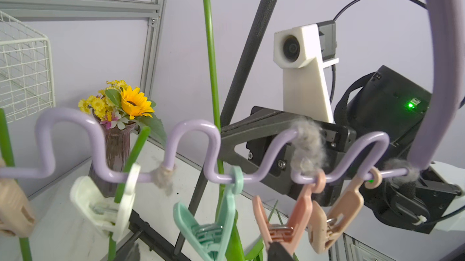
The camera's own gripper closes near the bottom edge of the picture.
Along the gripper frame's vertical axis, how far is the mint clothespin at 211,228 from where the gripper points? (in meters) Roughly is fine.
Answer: down by 0.02
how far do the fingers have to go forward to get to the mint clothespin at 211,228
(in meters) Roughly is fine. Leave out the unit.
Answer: 0.03
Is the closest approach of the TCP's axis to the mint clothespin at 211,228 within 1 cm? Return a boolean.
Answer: false
